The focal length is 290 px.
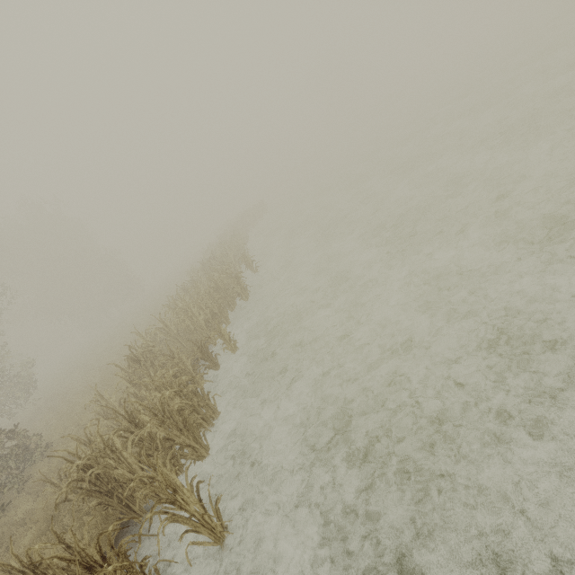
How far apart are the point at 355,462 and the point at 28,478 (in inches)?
461

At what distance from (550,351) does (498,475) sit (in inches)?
73.9

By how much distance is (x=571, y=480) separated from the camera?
2.88 meters

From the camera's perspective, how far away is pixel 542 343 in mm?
4090

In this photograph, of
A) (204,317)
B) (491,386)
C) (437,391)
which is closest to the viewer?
(491,386)

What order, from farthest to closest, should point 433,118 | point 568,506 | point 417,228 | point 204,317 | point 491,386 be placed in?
point 433,118 → point 204,317 → point 417,228 → point 491,386 → point 568,506

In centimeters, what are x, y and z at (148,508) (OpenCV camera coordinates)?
(-273, 434, 565)

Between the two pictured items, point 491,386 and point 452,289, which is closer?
point 491,386

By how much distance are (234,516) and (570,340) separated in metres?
5.55

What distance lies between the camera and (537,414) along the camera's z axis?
3.47 meters

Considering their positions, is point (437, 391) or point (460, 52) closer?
point (437, 391)

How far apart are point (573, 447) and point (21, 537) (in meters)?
11.4

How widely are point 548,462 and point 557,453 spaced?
14 cm

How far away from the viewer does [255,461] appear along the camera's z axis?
526cm

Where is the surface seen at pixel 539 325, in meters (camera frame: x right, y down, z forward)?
(3.79, 0.57, 4.32)

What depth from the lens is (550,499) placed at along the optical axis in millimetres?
2859

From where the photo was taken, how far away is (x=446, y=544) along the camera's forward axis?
9.96 ft

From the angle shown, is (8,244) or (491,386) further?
(8,244)

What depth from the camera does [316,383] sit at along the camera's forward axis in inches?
242
